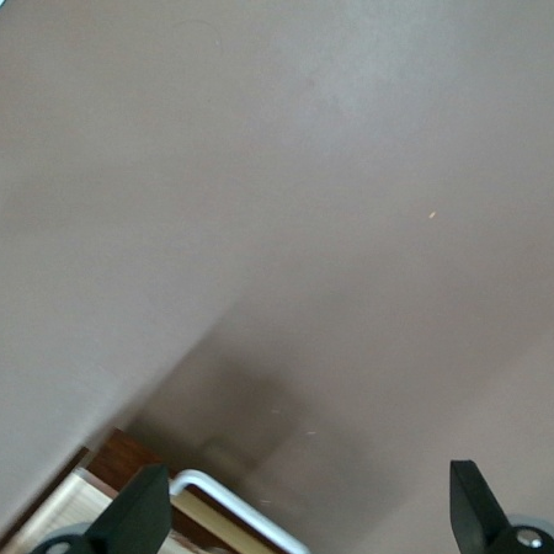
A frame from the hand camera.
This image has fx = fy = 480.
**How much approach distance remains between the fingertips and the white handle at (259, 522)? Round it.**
0.29 metres

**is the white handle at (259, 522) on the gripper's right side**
nope

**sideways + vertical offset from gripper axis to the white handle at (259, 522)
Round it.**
left: 0.07 metres / down: 0.20 metres

